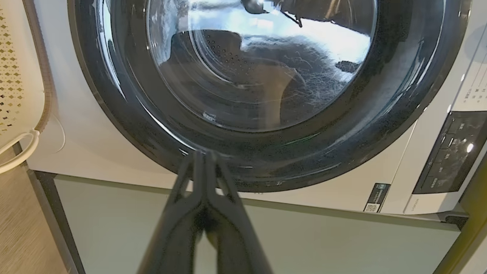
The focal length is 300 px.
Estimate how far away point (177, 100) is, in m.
0.452
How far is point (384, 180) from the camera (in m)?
0.452
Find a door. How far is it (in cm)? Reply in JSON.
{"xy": [272, 161], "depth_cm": 44.8}
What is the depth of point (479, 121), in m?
0.393
